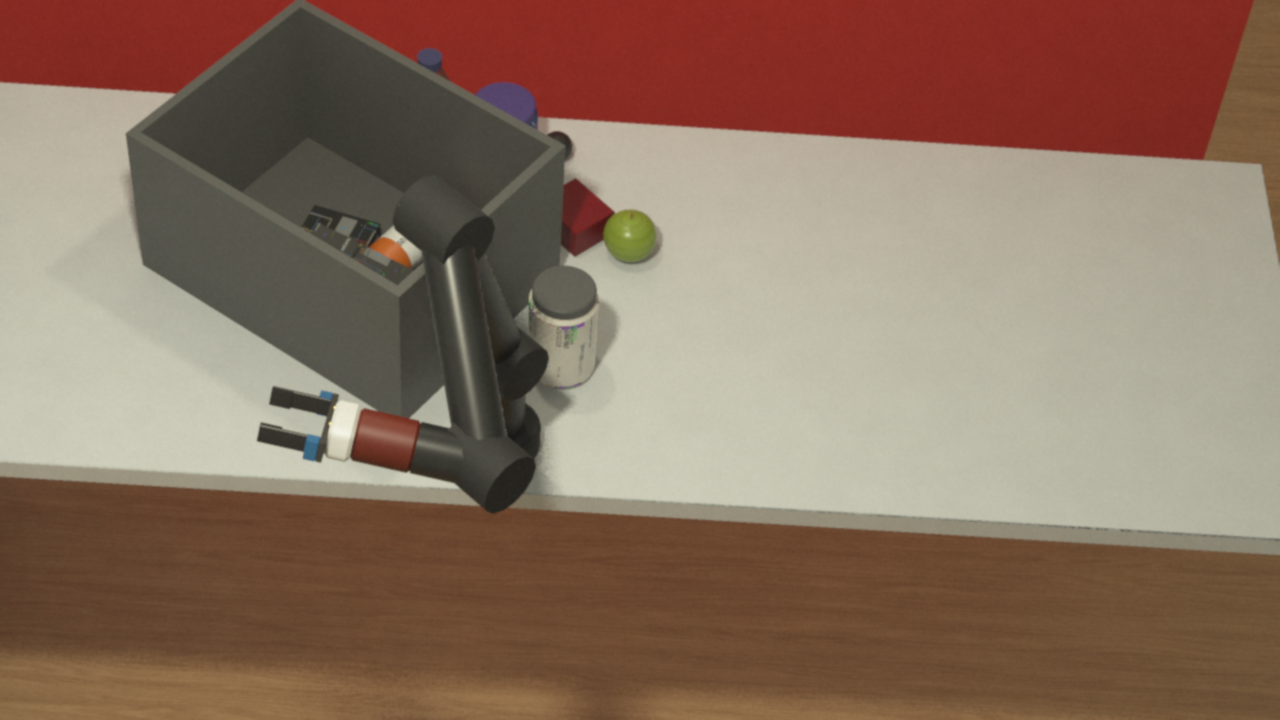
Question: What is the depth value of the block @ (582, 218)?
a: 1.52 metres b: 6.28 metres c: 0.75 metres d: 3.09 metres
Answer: d

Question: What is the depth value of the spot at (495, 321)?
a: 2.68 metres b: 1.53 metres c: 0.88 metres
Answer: a

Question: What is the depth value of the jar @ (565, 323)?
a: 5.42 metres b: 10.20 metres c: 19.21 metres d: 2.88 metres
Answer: d

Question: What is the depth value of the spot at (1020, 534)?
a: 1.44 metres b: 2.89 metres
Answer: b

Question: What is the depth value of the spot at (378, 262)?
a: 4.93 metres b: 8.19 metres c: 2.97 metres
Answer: c

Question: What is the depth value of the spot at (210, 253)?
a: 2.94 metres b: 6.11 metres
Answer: a

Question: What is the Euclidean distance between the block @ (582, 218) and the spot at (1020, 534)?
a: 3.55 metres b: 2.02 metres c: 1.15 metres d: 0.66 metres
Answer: d

